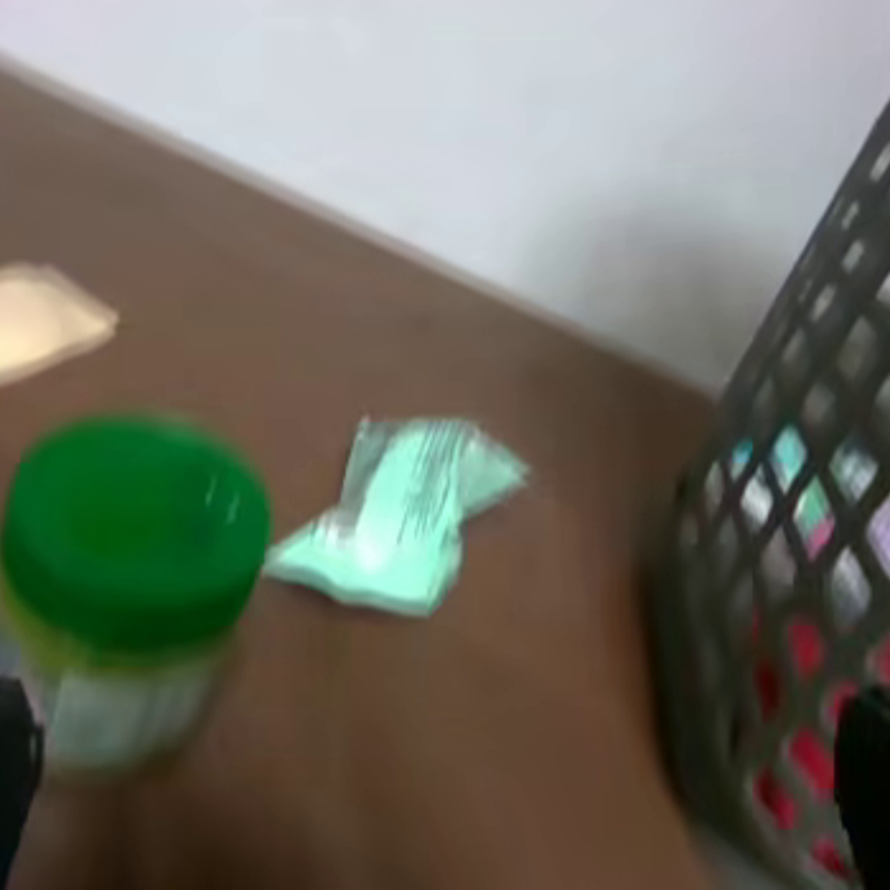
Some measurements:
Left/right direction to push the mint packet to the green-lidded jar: left.
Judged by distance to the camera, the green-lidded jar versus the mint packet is closer.
